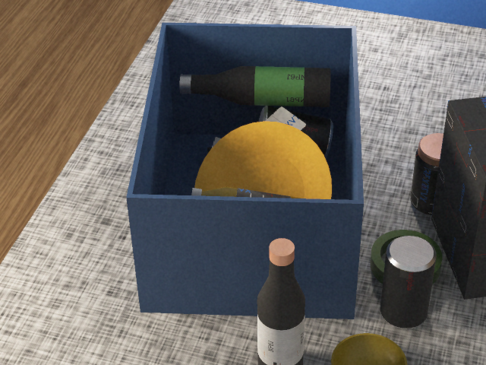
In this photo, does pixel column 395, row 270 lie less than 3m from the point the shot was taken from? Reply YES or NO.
YES.
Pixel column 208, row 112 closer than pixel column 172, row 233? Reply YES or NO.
NO.
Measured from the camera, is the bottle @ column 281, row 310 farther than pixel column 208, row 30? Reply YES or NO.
NO.
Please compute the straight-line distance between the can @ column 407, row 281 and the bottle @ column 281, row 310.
0.20m.
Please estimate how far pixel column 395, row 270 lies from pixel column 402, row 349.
0.12m.
